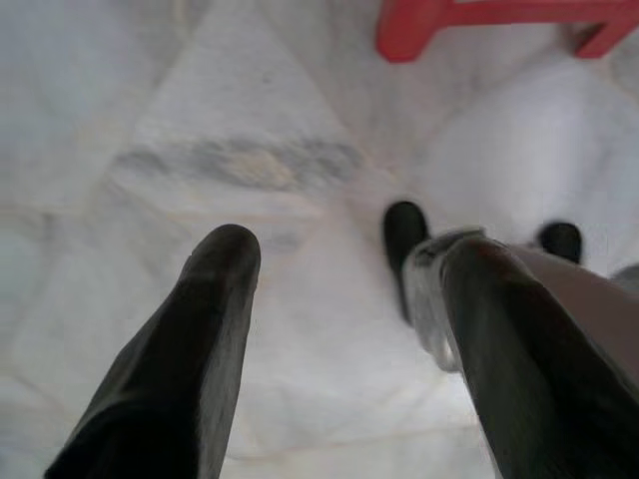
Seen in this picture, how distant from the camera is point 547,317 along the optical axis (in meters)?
0.07

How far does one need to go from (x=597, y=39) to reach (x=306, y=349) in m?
0.58

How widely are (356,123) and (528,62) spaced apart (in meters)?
0.26

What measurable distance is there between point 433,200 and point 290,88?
10.55 inches

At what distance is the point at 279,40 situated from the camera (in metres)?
0.59

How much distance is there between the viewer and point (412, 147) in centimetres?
59.8

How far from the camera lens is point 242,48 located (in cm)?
59.4

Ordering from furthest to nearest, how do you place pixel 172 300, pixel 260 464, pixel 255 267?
1. pixel 260 464
2. pixel 255 267
3. pixel 172 300

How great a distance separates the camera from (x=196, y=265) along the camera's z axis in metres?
0.08

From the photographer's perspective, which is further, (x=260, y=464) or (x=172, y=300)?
(x=260, y=464)

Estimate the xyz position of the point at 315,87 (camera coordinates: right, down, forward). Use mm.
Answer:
(-9, -221, 595)

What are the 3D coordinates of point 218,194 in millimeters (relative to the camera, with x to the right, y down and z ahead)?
(-156, -67, 619)

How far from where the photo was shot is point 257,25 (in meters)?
0.59

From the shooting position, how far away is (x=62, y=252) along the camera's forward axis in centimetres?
64.5

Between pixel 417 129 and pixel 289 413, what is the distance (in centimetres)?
48.3

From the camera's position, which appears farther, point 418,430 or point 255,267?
point 418,430

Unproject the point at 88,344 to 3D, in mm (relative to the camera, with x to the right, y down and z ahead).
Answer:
(-379, 174, 663)

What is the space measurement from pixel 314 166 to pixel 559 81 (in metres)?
0.37

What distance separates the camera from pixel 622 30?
1.615 feet

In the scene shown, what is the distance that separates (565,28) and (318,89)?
1.172 feet

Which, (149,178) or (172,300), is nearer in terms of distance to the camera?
(172,300)

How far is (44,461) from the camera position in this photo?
2.369 ft

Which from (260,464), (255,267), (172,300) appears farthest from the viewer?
(260,464)
